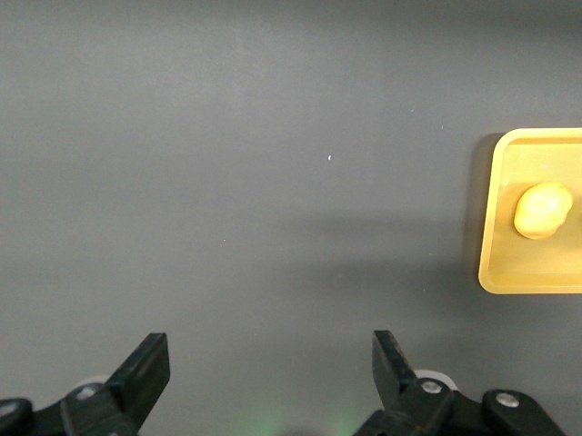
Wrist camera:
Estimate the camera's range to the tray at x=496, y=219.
Estimated at 0.568 m.
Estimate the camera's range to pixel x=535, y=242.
Estimated at 0.577 m.
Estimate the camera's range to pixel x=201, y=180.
Estimated at 0.565 m.
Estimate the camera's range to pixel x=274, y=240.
Estimated at 0.589 m.
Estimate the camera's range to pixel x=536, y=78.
Estimated at 0.517 m.
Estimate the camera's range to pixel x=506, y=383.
Estimated at 0.650 m.
